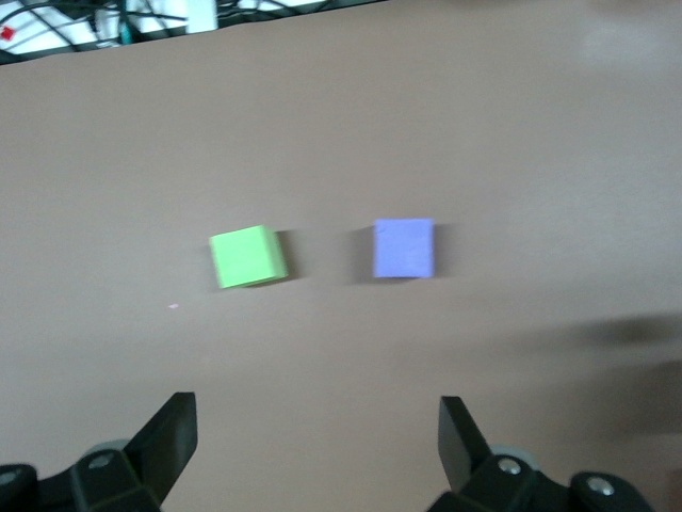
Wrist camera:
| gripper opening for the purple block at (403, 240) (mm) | 61 |
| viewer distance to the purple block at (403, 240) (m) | 0.45 |
